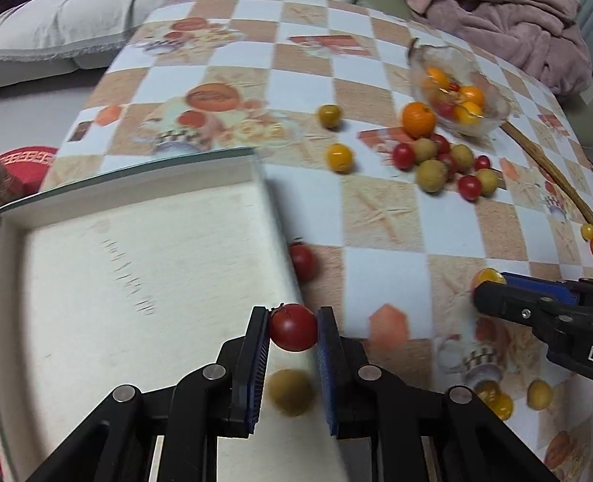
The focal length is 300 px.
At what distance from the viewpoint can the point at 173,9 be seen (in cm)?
31.2

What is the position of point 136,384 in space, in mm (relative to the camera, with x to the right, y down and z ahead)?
(-95, 86, 144)

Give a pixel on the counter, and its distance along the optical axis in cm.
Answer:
[242, 54], 27.9 cm

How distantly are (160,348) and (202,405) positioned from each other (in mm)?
110

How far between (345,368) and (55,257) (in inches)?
8.16

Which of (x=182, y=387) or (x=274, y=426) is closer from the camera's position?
(x=182, y=387)

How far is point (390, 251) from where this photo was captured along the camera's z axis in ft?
0.684

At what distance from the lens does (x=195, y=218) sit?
194 millimetres

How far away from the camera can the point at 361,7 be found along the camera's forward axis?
14.03 inches

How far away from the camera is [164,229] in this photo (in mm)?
187

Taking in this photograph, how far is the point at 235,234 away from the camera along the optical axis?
0.194 m

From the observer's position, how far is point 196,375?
0.076 m

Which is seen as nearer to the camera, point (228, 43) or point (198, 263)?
point (198, 263)

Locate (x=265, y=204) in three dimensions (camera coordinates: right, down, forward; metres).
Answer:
(-0.020, -0.023, 0.188)

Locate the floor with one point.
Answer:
(2, 113)

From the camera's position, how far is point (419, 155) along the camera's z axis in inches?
9.12

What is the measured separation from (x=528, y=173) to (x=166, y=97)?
1.370 feet

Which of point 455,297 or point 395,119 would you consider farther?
point 395,119

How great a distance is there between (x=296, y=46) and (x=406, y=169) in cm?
20.0
